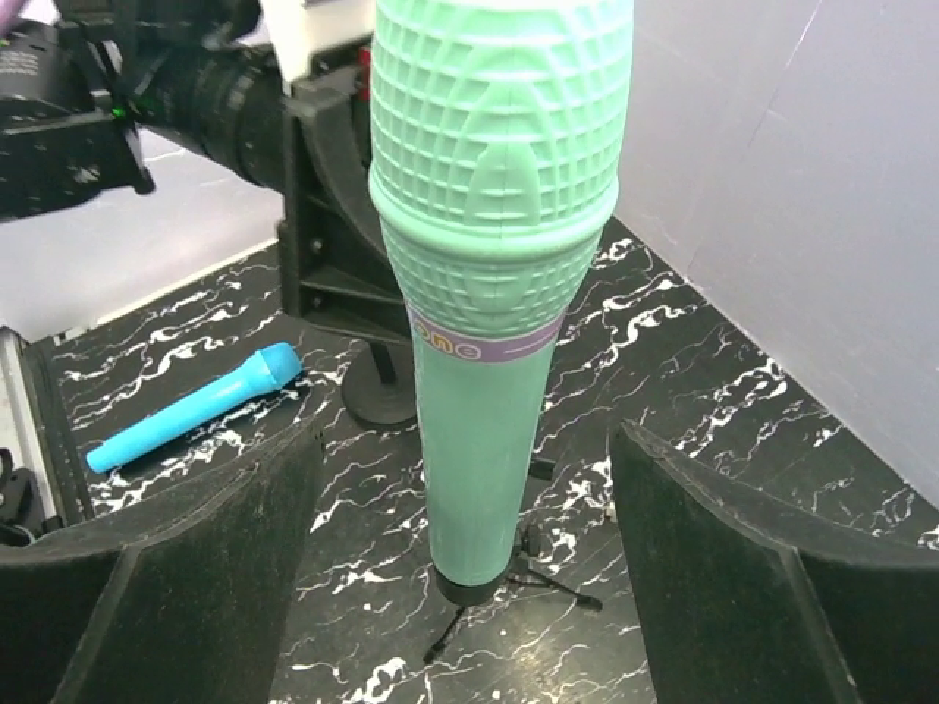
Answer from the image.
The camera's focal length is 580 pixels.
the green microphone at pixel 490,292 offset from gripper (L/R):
Right 0.2 in
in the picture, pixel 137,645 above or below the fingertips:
Below
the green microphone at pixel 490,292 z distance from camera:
4.0 in
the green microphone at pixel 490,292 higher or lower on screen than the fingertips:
Higher
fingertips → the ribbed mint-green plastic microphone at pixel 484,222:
2.8 in
